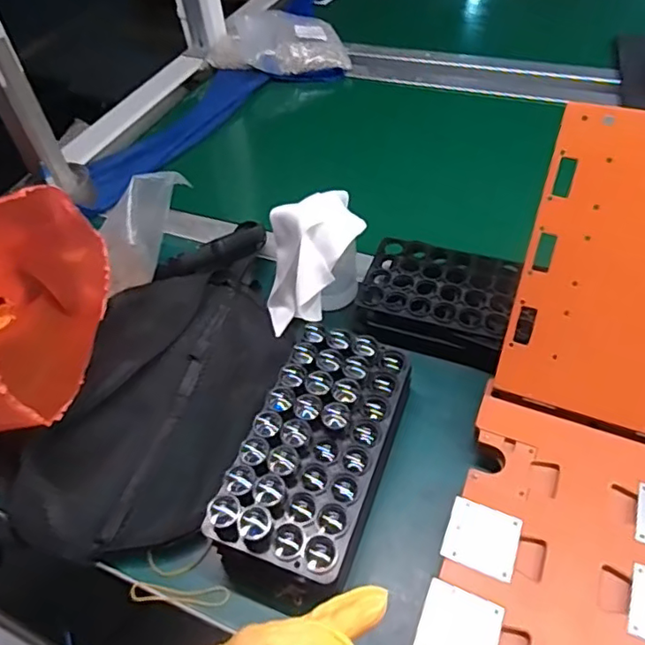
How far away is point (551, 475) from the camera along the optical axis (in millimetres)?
424

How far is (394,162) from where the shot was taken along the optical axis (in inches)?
42.23

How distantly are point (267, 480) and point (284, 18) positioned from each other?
2.954 feet

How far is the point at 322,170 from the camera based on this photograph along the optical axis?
1.108 m

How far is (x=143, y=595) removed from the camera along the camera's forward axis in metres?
0.432

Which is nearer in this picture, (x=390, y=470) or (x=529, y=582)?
(x=529, y=582)

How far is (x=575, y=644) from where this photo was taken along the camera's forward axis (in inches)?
14.07

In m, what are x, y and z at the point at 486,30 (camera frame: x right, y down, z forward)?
(0.395, -0.704, 1.297)

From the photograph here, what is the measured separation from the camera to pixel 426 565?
425mm

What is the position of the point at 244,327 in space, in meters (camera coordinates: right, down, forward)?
(-0.078, 0.004, 0.559)

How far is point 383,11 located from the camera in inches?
51.55

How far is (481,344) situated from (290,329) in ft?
0.607

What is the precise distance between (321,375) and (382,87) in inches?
26.03

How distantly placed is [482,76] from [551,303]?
0.602 metres

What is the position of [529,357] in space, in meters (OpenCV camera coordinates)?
(0.166, 0.027, 0.449)

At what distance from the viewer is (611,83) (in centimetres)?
82.8

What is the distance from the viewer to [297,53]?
2.969 ft

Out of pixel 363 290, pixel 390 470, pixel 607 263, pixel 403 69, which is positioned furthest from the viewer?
pixel 403 69

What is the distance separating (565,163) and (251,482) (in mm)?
336

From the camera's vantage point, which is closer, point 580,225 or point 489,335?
point 580,225

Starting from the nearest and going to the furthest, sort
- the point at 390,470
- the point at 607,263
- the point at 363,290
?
the point at 607,263
the point at 390,470
the point at 363,290

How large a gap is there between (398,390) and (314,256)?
14.6cm

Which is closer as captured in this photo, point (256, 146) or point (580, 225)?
point (580, 225)
